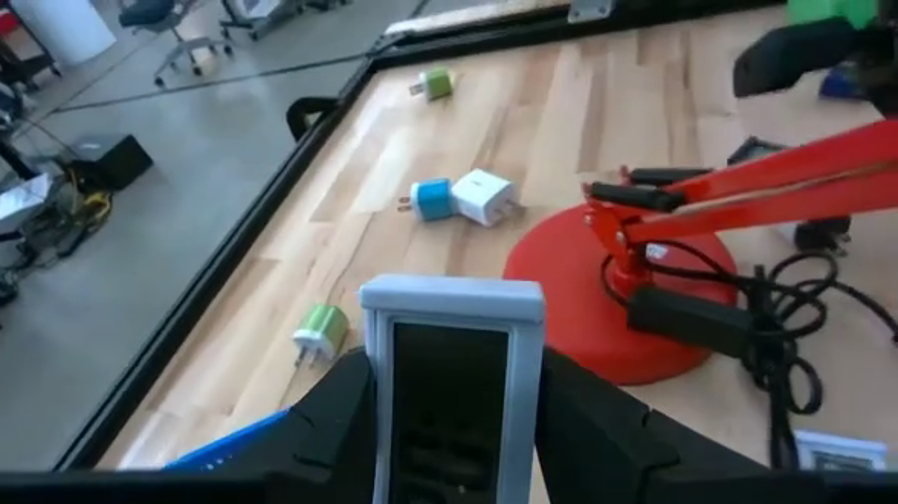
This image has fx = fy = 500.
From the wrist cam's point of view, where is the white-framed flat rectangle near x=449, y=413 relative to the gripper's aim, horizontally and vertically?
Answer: 0.3 cm to the left; 0.0 cm down.
